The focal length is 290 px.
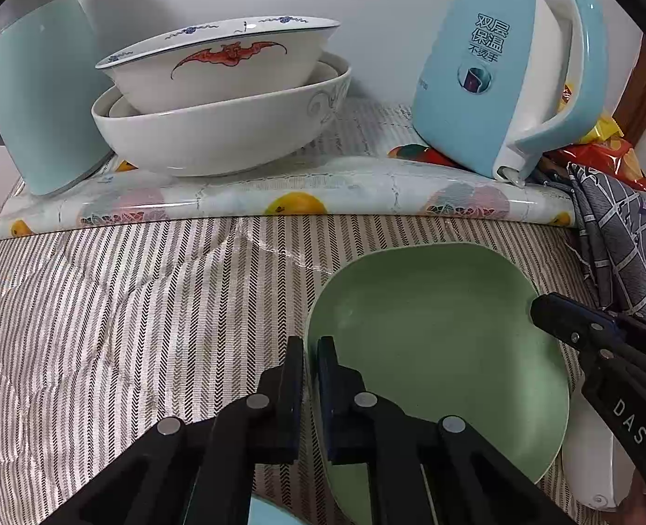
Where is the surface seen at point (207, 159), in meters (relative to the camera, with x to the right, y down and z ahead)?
(-0.064, -0.058, 0.142)

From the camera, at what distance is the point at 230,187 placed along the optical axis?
0.167 m

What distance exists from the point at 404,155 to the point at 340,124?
70 mm

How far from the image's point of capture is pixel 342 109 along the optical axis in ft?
0.900

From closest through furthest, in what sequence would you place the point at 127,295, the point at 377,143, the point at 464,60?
the point at 127,295
the point at 464,60
the point at 377,143

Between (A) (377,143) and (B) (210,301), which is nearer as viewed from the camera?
(B) (210,301)

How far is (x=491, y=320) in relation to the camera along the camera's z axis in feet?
0.482

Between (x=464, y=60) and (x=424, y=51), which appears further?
(x=424, y=51)

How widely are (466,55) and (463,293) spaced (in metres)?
0.187

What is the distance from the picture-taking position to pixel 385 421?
68 millimetres

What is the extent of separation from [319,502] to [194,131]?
189 millimetres

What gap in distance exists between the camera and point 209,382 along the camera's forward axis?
0.411 ft

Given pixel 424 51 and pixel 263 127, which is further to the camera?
pixel 424 51

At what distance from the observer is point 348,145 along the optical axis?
23.5 cm

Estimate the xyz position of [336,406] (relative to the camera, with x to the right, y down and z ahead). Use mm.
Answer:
(4, 42, 76)

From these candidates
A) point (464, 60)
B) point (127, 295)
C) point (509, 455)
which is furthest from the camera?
point (464, 60)

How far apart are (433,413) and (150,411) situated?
0.478 feet

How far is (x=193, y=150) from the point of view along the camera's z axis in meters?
0.134

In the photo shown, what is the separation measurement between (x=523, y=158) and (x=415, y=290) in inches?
6.51

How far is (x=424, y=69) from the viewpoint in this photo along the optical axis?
216 millimetres

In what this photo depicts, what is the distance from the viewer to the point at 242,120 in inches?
4.93

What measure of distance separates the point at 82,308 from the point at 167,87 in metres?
0.144

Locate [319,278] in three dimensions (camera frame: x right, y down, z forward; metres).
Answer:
(-0.002, 0.009, 0.163)
